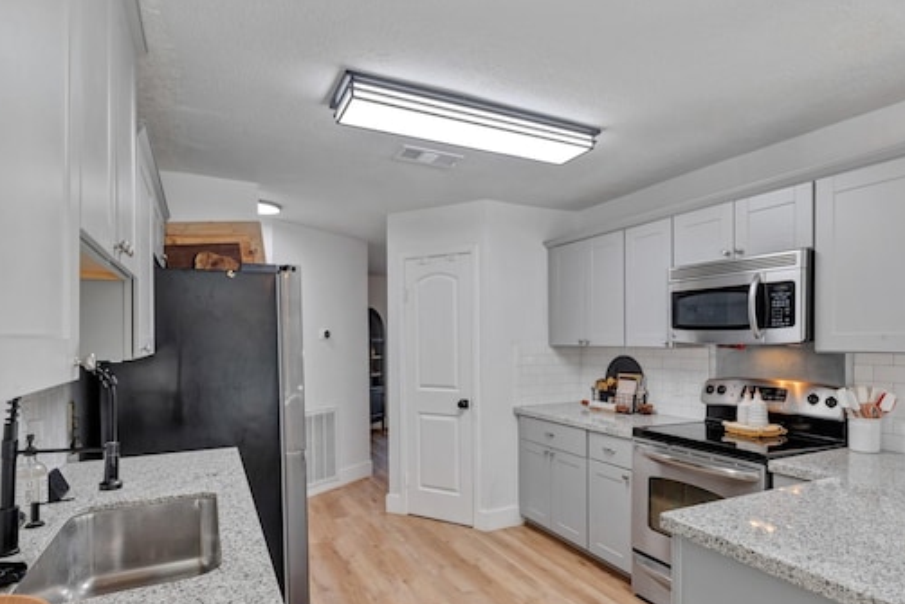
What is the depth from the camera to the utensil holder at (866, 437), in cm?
230.9
